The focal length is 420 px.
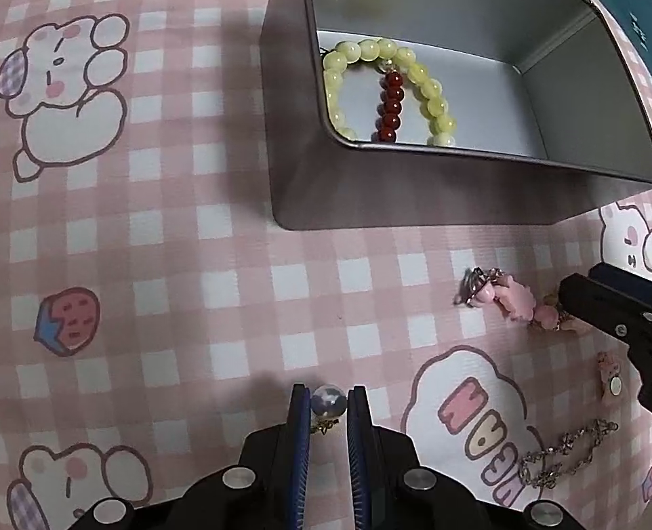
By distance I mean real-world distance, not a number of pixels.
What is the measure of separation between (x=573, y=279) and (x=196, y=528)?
0.561 feet

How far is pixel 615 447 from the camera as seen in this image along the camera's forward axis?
0.580ft

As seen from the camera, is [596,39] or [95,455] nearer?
[95,455]

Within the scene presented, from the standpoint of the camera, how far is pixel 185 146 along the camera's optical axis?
142 millimetres

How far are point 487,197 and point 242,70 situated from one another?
0.349 ft

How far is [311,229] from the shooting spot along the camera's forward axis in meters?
0.15

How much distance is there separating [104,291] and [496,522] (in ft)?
0.43

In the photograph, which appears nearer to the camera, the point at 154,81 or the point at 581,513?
the point at 154,81

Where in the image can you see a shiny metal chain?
(564, 455)

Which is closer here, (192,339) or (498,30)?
(192,339)

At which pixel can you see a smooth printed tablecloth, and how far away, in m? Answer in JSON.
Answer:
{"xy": [124, 238], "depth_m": 0.131}

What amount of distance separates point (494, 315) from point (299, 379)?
0.284 ft

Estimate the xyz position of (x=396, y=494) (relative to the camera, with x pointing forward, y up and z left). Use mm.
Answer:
(75, -47, -15)

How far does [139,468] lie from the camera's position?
118 mm

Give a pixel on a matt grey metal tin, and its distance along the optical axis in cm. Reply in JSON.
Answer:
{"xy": [327, 184], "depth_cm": 10.6}

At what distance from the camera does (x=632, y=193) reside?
0.13 metres

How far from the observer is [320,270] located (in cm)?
14.8

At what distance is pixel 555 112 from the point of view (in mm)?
178

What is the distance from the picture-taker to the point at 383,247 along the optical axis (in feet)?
0.51

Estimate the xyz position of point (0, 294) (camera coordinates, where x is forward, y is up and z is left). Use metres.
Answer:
(0.114, -0.008, 0.116)
